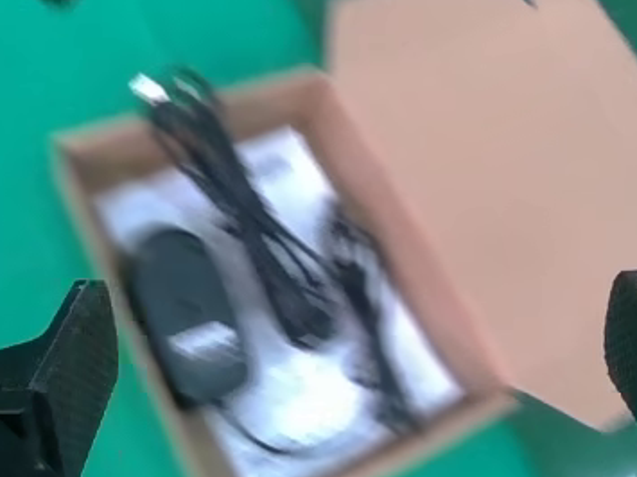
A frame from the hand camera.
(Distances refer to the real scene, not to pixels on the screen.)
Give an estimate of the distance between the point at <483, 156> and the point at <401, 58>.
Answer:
about 3.5 inches
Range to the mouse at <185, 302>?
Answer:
about 17.7 inches
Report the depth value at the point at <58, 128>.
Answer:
about 20.2 inches
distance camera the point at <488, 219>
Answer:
about 19.6 inches
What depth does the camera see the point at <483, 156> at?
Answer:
about 20.3 inches
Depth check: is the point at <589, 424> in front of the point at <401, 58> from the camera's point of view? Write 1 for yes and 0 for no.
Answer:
1
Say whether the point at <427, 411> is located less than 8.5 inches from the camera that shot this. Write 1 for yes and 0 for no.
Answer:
0
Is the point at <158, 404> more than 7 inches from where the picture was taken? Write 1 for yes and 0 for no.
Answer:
1
